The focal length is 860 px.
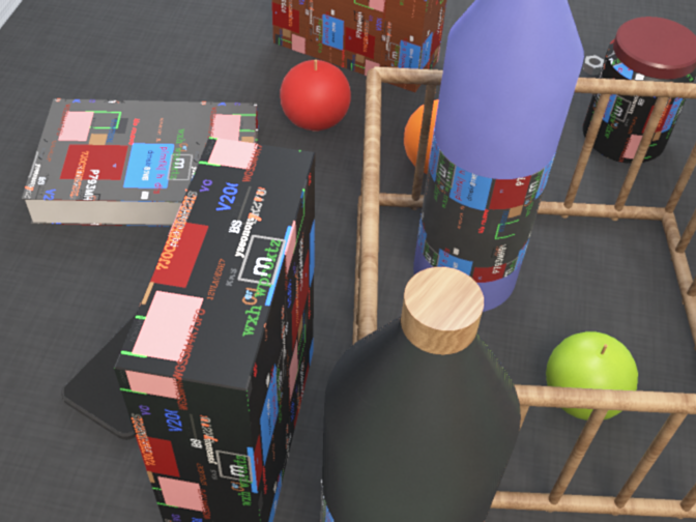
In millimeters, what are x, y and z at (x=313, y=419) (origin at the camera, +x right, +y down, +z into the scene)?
(-26, 118, 638)

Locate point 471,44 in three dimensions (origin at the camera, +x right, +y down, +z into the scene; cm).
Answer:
(7.7, -13.5, 53.3)

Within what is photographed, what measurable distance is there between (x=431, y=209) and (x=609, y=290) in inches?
7.39

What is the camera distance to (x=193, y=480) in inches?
19.43

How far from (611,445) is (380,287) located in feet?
0.72

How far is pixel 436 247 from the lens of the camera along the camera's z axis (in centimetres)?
66.6

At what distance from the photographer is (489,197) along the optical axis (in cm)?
60.1

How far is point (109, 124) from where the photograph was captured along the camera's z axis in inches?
31.04

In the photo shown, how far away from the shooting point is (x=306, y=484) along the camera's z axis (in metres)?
0.60

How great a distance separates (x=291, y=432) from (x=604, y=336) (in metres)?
0.24

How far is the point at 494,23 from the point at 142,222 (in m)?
0.37

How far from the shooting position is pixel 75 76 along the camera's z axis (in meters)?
0.88

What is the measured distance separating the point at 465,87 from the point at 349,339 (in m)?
0.23

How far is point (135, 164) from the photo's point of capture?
757mm

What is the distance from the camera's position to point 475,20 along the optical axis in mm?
531

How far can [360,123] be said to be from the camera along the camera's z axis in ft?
2.79

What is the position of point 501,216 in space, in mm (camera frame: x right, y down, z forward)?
(111, -32, 617)
